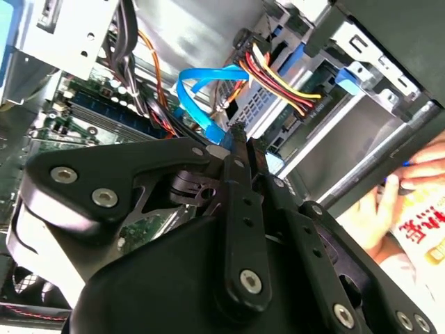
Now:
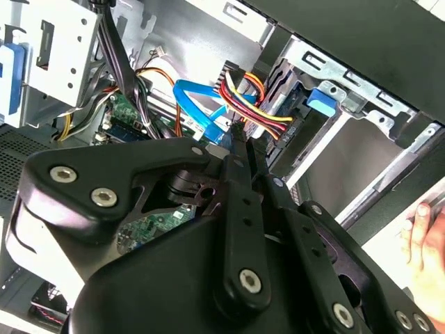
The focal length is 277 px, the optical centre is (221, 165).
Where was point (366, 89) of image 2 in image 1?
[392, 72]
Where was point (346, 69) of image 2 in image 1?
[382, 54]
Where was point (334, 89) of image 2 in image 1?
[361, 69]
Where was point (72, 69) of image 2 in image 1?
[90, 34]
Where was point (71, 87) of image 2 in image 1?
[85, 55]
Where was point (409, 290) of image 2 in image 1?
hidden
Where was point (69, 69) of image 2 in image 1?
[86, 34]
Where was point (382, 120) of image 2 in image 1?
[389, 97]
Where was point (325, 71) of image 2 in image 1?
[365, 54]
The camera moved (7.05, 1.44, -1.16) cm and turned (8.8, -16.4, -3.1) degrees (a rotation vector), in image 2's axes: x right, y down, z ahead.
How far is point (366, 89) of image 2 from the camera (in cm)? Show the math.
Match in image 1: (392, 72)
Lens distortion: small
With the camera's turn undone = (392, 72) rotated by (-8.8, 16.4, 3.1) degrees = (523, 113)
Parallax in x = 523 - 366 = 157 px
Pixels from centre = 523 - 221 = 302 px
Depth = (focal length × move right - pixels from centre × move ahead) / parallax = (277 × 7.05 - 302 × (-1.16)) / 157 = (1952.85 - (-350.32)) / 157 = 2303.17 / 157 = 14.7 cm
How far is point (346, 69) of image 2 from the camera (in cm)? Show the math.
Match in image 1: (382, 54)
Lens distortion: small
With the camera's turn undone = (382, 54) rotated by (-8.8, 16.4, 3.1) degrees = (506, 93)
Parallax in x = 506 - 346 = 160 px
Pixels from centre = 506 - 221 = 285 px
Depth = (focal length × move right - pixels from centre × move ahead) / parallax = (277 × 7.05 - 285 × (-1.16)) / 160 = (1952.85 - (-330.6)) / 160 = 2283.45 / 160 = 14.3 cm
